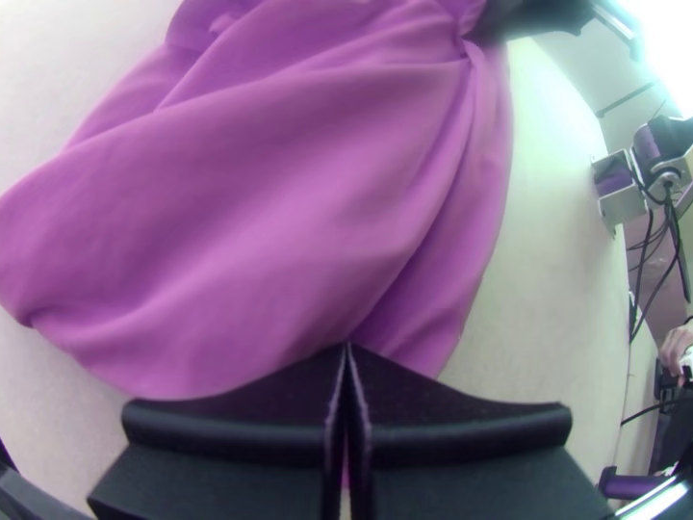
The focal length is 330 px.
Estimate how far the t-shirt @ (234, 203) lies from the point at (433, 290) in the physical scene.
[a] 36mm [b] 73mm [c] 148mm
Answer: b
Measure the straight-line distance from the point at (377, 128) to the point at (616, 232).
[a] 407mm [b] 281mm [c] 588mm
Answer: a
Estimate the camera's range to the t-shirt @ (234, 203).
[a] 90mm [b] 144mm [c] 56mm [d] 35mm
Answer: a
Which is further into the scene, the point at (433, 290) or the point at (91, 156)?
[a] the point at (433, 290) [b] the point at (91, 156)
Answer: a
